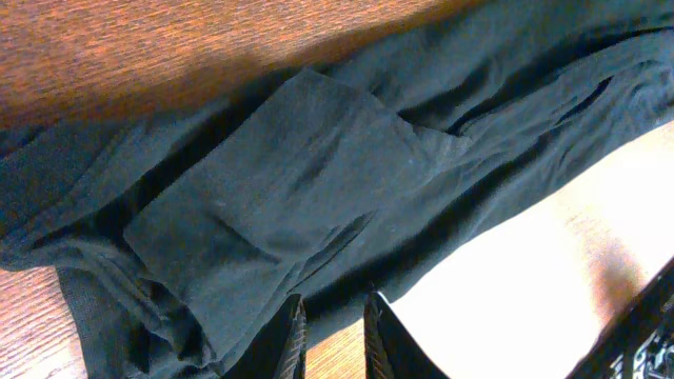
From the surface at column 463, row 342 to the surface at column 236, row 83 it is 25 cm.
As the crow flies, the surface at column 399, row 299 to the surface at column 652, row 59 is 29 cm.
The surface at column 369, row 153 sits 18 cm from the camera.
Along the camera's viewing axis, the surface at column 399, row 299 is 22 cm out.
